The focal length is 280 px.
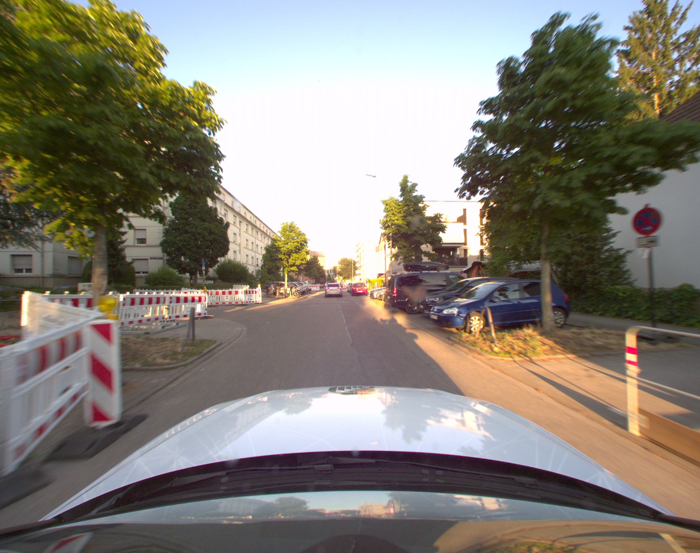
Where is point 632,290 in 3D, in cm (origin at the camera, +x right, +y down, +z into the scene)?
(926, 47, 939)

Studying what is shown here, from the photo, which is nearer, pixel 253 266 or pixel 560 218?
pixel 560 218

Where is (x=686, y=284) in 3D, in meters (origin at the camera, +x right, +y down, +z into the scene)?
(11.09, 0.27, 9.45)

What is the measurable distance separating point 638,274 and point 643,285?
16.6 inches

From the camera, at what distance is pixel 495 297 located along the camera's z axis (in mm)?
8079

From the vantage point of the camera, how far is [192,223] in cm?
2440

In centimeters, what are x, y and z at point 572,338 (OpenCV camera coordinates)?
(496, 137, 638)

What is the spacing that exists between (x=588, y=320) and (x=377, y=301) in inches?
555

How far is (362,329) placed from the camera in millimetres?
9128

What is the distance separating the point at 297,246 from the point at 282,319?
1666 cm

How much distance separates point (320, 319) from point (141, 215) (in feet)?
23.3

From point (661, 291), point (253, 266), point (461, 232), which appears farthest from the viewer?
point (253, 266)

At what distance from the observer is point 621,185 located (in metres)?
6.27

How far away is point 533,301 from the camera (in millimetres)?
8265

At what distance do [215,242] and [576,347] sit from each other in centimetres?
2647

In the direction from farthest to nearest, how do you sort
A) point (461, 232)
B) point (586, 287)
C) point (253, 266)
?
1. point (253, 266)
2. point (461, 232)
3. point (586, 287)

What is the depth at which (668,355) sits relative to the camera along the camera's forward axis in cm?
529

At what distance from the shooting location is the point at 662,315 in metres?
8.47

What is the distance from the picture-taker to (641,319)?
8999 millimetres

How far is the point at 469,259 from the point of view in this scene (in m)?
40.1

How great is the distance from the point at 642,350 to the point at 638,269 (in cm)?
782

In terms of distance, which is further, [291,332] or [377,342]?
[291,332]
